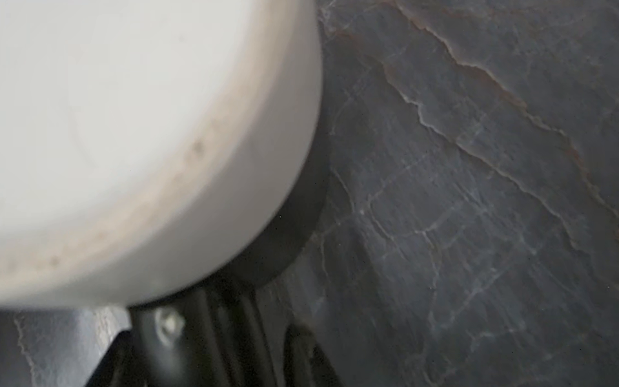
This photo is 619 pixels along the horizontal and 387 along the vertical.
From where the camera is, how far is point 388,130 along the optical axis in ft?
0.475

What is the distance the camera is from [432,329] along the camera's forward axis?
0.459 feet

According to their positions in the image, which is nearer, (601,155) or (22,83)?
(22,83)

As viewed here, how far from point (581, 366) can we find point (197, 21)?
0.138 meters

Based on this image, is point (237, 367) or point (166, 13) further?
point (237, 367)

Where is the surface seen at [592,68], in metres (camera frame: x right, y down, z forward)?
(0.082, -0.037, 0.150)

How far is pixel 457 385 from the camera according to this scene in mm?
139

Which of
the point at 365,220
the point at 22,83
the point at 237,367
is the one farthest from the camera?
the point at 365,220

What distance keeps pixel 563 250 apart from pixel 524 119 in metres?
0.035

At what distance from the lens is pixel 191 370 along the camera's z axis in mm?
75

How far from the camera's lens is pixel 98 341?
0.440 ft

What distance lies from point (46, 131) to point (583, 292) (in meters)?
0.144

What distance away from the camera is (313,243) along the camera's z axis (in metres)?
0.140

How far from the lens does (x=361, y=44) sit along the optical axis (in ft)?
0.484

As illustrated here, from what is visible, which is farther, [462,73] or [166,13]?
[462,73]

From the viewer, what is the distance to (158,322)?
0.073 meters

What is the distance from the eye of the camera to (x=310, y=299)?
5.47 inches

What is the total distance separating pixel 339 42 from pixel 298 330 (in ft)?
0.291

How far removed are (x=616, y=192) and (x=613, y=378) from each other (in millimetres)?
45

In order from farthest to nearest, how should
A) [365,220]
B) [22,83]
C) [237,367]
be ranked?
[365,220] > [237,367] > [22,83]

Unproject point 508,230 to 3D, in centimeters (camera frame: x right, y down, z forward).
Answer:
(5.4, 0.8, 14.4)

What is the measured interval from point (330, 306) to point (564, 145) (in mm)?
81

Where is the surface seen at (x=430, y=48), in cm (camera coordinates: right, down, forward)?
(3.8, -4.5, 14.8)
